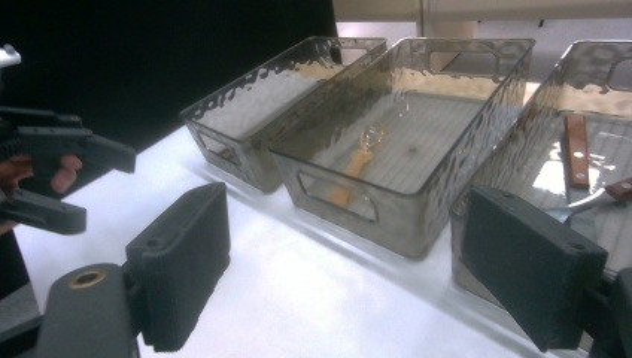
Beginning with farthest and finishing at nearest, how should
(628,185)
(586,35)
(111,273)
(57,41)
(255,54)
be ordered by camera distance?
(586,35) > (255,54) > (57,41) > (628,185) > (111,273)

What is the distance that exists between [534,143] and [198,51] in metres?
1.316

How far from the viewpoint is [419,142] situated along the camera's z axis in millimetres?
373

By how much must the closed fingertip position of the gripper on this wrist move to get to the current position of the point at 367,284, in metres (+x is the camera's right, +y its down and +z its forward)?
(0.033, 0.074, 0.145)

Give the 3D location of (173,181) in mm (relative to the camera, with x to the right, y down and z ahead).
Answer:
(-196, 1, 448)

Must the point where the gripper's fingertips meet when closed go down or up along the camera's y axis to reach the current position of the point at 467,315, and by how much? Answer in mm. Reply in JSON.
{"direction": "down", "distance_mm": 84}

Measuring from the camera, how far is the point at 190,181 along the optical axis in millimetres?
438

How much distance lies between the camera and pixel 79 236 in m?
0.404

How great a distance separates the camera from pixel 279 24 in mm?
1489

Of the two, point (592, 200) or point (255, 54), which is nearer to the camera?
point (592, 200)

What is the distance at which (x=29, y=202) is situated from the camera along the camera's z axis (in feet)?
0.680

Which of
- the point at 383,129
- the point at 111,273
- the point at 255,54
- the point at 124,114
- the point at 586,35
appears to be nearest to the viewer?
the point at 111,273

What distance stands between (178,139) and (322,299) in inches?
15.87

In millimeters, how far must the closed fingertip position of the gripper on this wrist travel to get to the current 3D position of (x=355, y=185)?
133

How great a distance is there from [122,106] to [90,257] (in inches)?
39.94

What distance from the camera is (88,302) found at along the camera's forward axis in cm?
5.4

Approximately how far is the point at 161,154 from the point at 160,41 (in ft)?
2.991

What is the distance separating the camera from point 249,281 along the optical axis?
0.950 ft

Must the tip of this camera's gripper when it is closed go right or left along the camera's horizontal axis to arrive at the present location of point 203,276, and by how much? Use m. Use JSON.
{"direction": "left", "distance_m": 0.036}

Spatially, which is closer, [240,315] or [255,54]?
[240,315]

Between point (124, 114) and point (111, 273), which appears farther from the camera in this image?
point (124, 114)

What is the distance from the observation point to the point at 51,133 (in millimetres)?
261

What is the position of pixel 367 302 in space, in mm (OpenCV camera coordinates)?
(40, 93, 247)

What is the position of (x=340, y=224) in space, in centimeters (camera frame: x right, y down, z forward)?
(2.4, 4.1, 30.4)

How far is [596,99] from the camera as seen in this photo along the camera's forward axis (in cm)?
32.4

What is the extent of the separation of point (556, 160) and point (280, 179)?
0.915ft

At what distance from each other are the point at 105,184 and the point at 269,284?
356 mm
